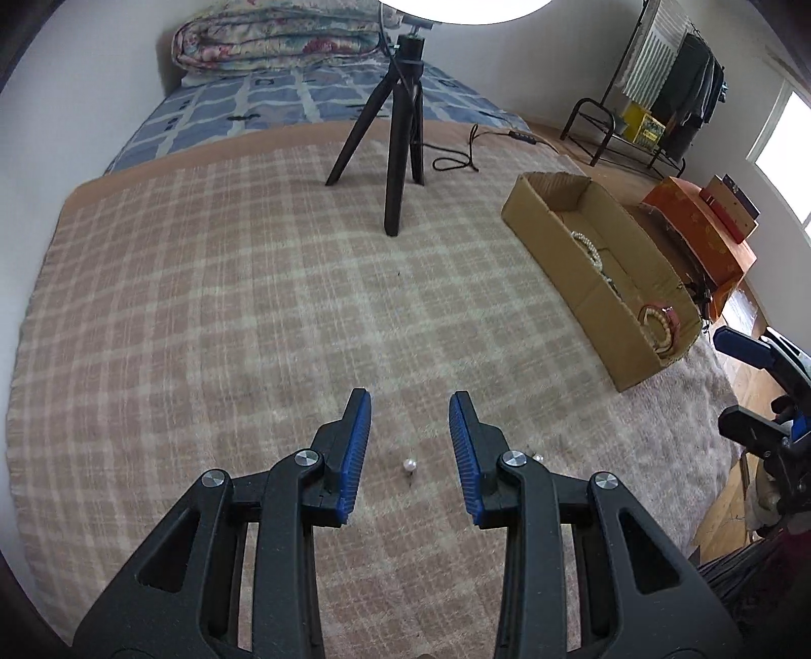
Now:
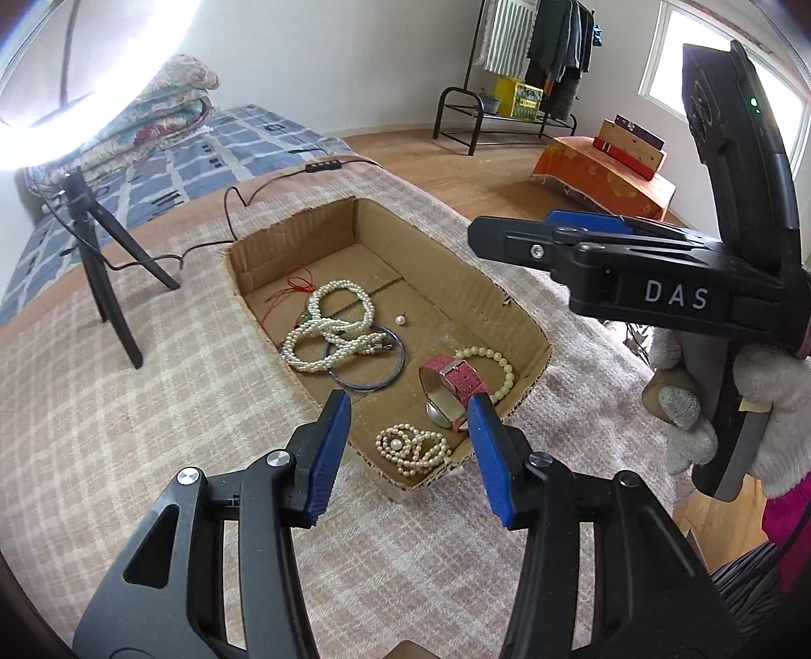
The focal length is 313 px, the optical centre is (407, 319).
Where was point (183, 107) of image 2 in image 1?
[360, 34]
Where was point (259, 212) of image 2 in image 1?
[486, 154]
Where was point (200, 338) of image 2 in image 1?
[472, 232]
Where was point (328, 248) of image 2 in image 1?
[562, 206]
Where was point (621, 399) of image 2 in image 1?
[714, 381]
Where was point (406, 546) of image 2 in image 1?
[624, 422]
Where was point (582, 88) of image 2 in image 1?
[698, 137]
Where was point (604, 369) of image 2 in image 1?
[708, 359]
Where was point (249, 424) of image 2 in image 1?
[531, 308]
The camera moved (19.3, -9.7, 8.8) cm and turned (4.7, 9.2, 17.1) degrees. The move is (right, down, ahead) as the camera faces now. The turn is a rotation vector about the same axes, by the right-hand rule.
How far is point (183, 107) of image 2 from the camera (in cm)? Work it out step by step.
In image 1: (360, 34)
Lens distortion: too large to triangulate
Depth by eye ≈ 62.9 cm
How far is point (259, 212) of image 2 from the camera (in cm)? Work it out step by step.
In image 1: (486, 154)
Lens distortion: too large to triangulate
Depth by eye ≈ 40.4 cm
